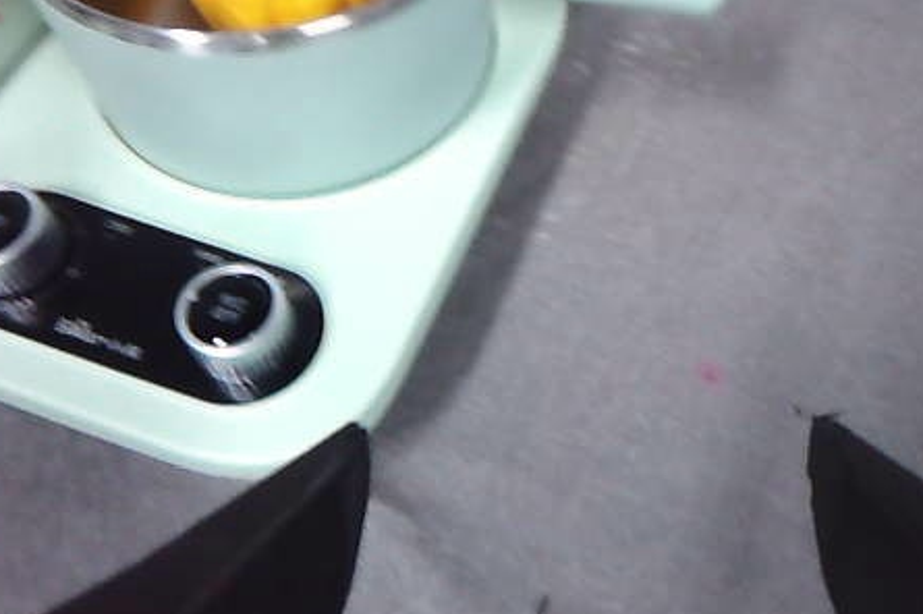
**If you swept your gaze across the photo from one side edge to the other, which edge, left or right, should you start from to reach the steamer as early as possible?
A: right
B: left**
B: left

**If a tool sits on the left side of the steamer in the camera's view and pushes it sideways, will the steamer move away from the gripper?
A: yes
B: no**
B: no

